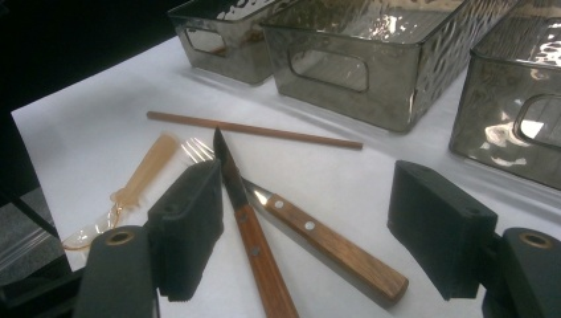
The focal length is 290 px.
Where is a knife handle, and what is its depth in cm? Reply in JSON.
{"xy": [273, 292], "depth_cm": 15.4}
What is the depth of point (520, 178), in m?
0.18
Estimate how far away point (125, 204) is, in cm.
23.5
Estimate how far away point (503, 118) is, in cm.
16.8
